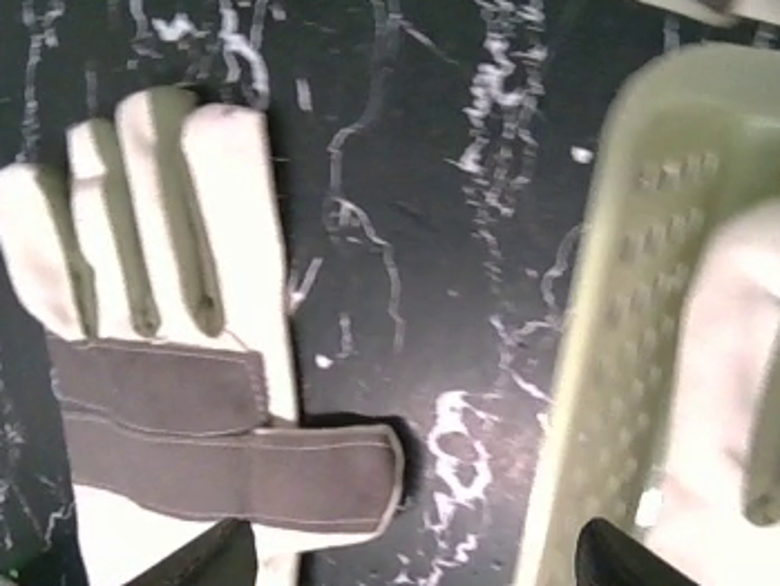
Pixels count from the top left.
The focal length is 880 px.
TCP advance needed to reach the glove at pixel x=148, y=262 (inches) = 7.4
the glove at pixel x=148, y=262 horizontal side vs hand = left
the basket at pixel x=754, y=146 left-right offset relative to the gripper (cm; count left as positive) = -8.9
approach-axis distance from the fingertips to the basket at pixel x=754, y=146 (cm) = 12.6
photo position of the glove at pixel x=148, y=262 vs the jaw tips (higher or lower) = higher
